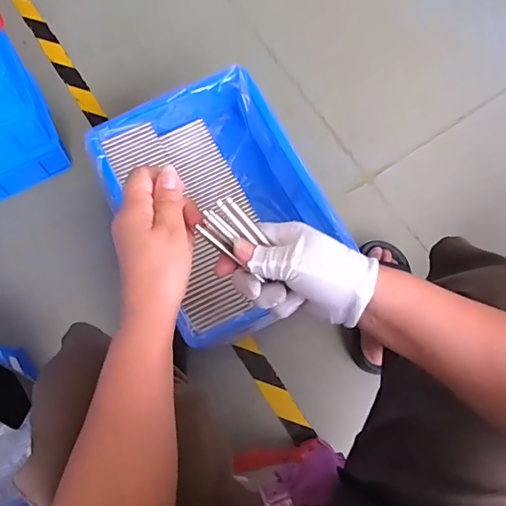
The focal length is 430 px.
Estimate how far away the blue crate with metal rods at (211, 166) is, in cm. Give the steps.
Edge pixels: (148, 101), (273, 323)
Physical size: about 44.2 cm
Size in the image = sqrt((273 - 148)^2 + (323 - 101)^2) = 255 px
Distance = focal length * physical size / size in the image = 430 * 44.2 / 255 = 74.5 cm
